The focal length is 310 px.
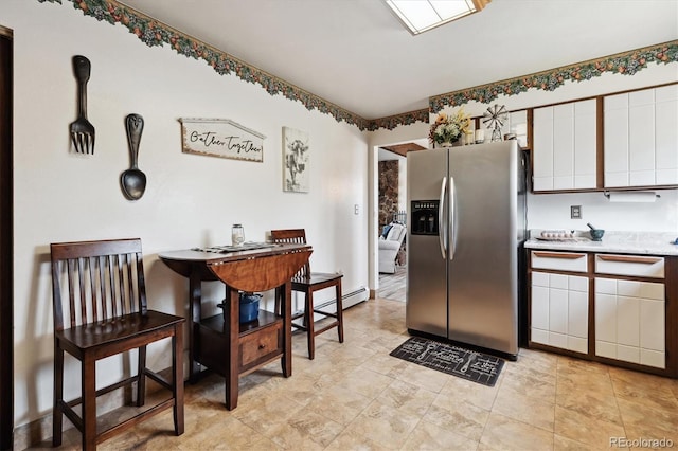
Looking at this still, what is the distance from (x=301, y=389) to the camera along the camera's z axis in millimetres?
1986

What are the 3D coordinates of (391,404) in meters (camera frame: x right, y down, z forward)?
(0.31, 1.05, 1.81)

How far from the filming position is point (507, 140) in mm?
2424

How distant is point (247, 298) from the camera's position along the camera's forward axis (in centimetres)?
209

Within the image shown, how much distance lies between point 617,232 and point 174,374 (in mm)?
3333

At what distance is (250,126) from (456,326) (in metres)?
2.36

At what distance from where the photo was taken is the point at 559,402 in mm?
1802

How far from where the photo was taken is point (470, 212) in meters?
2.46

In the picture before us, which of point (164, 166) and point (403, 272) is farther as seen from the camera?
point (403, 272)

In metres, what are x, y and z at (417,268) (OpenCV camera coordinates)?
(0.69, 0.38, 2.73)

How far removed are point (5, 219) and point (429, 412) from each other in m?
2.39

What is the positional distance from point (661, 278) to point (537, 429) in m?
1.41

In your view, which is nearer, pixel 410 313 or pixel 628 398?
pixel 628 398

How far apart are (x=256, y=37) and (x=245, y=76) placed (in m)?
0.40

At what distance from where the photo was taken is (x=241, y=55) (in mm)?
2389

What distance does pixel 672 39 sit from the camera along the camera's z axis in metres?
2.23

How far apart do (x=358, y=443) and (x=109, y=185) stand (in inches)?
74.9

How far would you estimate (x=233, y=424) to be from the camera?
5.43 ft

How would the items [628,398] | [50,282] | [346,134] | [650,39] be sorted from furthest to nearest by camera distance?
[346,134] > [650,39] > [628,398] > [50,282]

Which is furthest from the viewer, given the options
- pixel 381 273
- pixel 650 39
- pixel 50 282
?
pixel 381 273

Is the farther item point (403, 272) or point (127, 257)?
point (403, 272)

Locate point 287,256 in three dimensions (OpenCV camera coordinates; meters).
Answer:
(-0.34, 0.21, 2.05)

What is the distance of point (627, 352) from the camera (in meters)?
2.17
